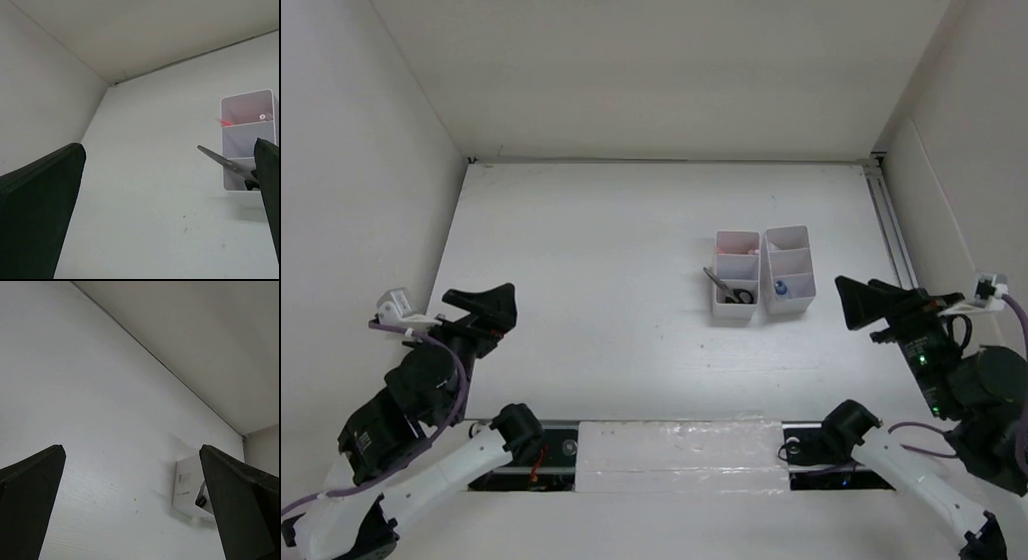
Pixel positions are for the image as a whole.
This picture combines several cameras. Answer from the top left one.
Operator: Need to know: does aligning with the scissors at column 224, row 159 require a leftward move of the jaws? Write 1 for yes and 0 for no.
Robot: 0
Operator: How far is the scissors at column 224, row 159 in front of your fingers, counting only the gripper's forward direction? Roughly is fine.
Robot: 17 centimeters
